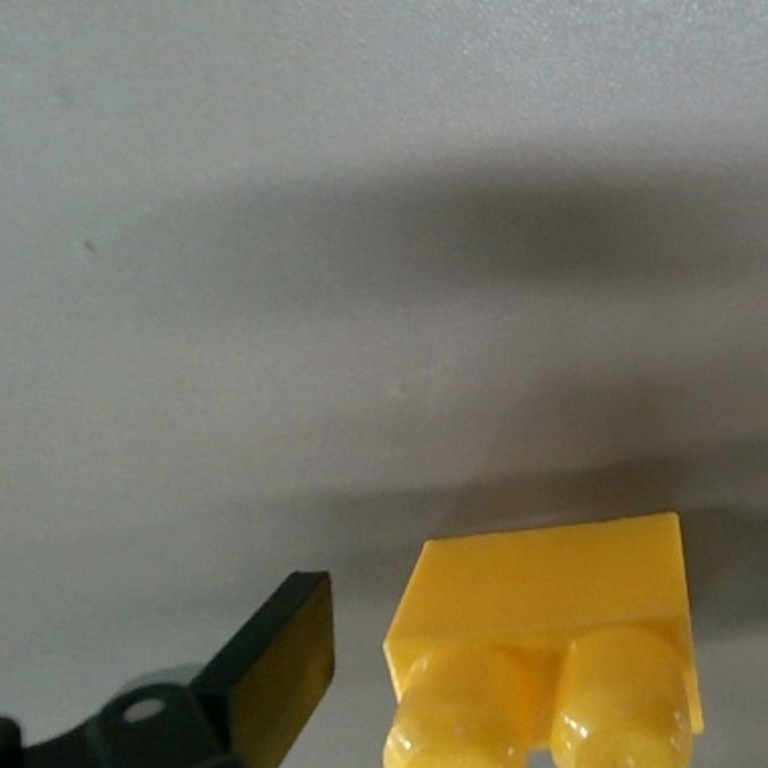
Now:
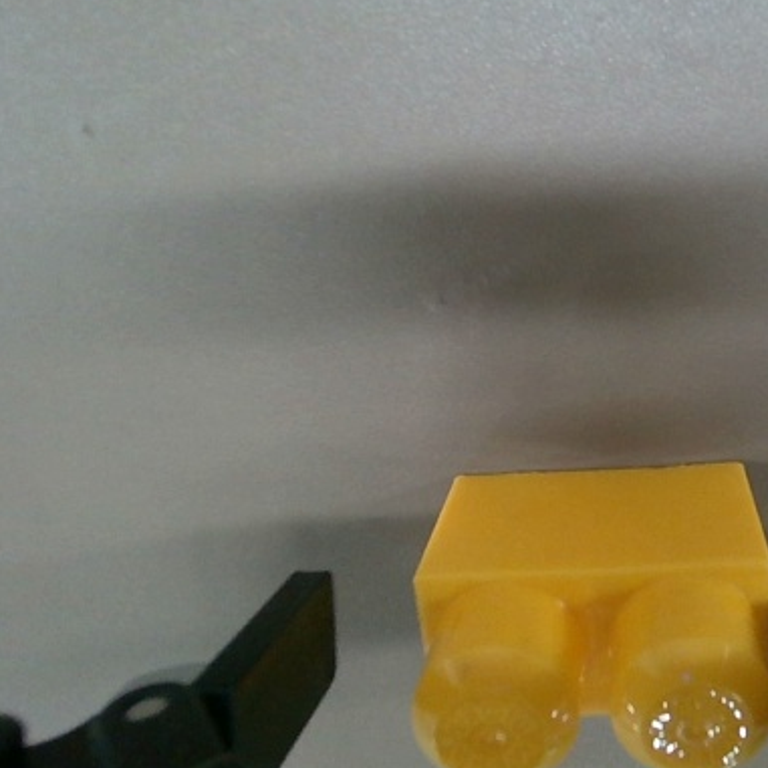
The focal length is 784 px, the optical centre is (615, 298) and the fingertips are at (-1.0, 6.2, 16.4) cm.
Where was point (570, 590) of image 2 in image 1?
[518, 644]
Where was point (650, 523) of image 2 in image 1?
[591, 577]
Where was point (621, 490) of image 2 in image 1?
[569, 546]
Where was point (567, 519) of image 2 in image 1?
[520, 576]
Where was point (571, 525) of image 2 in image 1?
[523, 582]
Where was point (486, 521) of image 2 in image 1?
[448, 584]
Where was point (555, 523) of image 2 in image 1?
[509, 581]
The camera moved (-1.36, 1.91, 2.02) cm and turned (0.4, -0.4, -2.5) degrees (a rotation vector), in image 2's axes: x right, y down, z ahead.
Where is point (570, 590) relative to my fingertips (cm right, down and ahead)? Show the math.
Same point in image 1: (518, 644)
Lens distortion: small
With the camera's turn undone = (518, 644) rotated by (-0.4, 0.4, 2.5) degrees = (508, 646)
Disparity in x = 508 - 570 = -62 px
Pixels from centre = 508 - 615 = -107 px
Depth = (focal length * move right - pixels from centre * move ahead) / disparity = (784 * (-1.36) - (-107) * 2.02) / (-62) = (-1066.24 - (-216.14)) / (-62) = -850.1 / (-62) = 13.7 cm
Right of the camera = (x - centre x) * depth / focal length = (570 - 615) * 13.7 / 784 = -0.8 cm
Down from the camera = (y - centre y) * depth / focal length = (590 - 298) * 13.7 / 784 = 5.1 cm
From the fingertips = (right, down, depth) - fingertips = (-0.8, 5.1, 13.7) - (-1.0, 6.2, 16.4) = (0.2, -1.1, -2.7) cm
Would the fingertips close on that exact spot? maybe
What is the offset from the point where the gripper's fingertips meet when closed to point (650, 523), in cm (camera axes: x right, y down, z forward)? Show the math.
Same point in image 1: (591, 577)
Lens distortion: small
With the camera's turn undone = (591, 577) rotated by (-0.4, 0.4, 2.5) degrees = (584, 582)
Disparity in x = 584 - 650 = -66 px
Pixels from centre = 584 - 615 = -31 px
Depth = (focal length * move right - pixels from centre * move ahead) / disparity = (784 * (-1.36) - (-31) * 2.02) / (-66) = (-1066.24 - (-62.62)) / (-66) = -1003.62 / (-66) = 15.2 cm
Right of the camera = (x - centre x) * depth / focal length = (650 - 615) * 15.2 / 784 = 0.7 cm
Down from the camera = (y - centre y) * depth / focal length = (523 - 298) * 15.2 / 784 = 4.4 cm
From the fingertips = (right, down, depth) - fingertips = (0.7, 4.4, 15.2) - (-1.0, 6.2, 16.4) = (1.7, -1.8, -1.2) cm
Would the fingertips close on that exact spot? no
